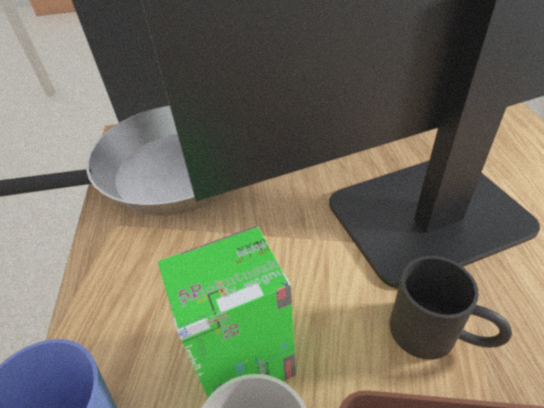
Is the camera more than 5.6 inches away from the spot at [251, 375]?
yes
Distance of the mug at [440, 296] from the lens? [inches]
16.6
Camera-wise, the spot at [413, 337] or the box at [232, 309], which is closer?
box at [232, 309]
